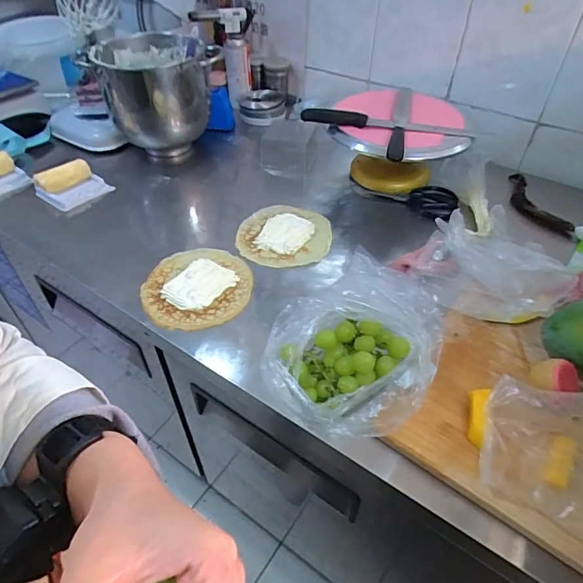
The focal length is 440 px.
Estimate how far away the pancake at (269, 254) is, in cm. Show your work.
Edges: (235, 236), (332, 236)
True size ≈ 17.9 cm
Size in pixels = 332 − 235 = 97 px
Depth = focal length × true size / size in pixels = 440 × 17.9 / 97 = 81.2 cm
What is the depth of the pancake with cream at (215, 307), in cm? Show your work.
Edges: (139, 289), (252, 289)
True size ≈ 18.4 cm
Size in pixels = 252 − 139 = 113 px
Depth = focal length × true size / size in pixels = 440 × 18.4 / 113 = 71.6 cm
